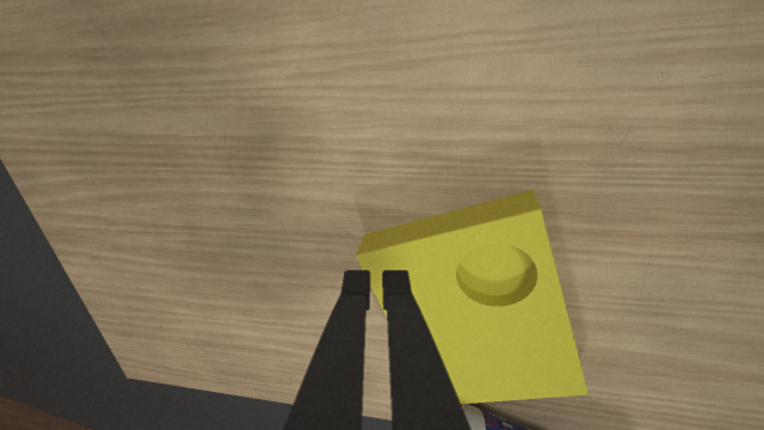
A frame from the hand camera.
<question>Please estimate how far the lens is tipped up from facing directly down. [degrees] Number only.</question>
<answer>30</answer>
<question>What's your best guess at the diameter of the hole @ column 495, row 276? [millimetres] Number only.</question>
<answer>43</answer>
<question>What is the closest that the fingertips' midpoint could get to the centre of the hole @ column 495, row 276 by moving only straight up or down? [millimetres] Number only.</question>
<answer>64</answer>
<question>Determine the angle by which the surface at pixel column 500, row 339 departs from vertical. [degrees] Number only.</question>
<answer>90</answer>
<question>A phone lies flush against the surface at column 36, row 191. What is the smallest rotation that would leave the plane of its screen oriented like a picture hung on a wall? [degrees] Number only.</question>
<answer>90</answer>
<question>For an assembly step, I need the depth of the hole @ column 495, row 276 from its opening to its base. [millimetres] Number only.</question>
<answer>10</answer>
